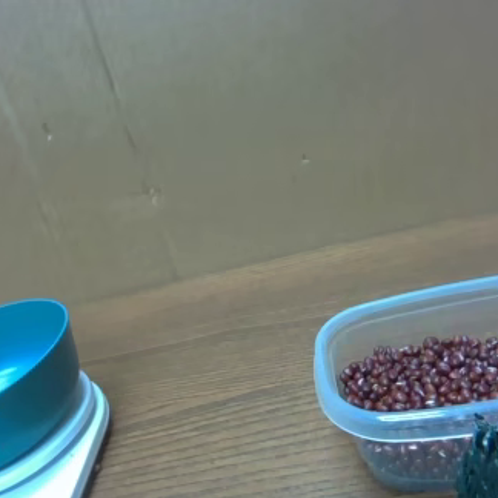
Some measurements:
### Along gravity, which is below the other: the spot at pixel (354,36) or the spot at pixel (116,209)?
It's the spot at pixel (116,209).

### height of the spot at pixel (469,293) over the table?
It's 6.8 cm up.

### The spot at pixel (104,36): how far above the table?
It's 30.1 cm up.

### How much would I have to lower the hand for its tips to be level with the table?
I'd estimate 18.7 cm.

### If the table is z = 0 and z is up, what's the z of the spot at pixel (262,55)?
It's 23.2 cm up.

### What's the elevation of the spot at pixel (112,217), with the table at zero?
Its height is 10.3 cm.

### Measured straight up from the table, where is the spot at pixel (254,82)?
It's 20.8 cm up.

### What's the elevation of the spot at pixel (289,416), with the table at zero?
Its height is 0.0 cm.

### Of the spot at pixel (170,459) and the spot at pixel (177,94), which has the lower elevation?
It's the spot at pixel (170,459).

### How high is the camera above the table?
It's 25.6 cm up.

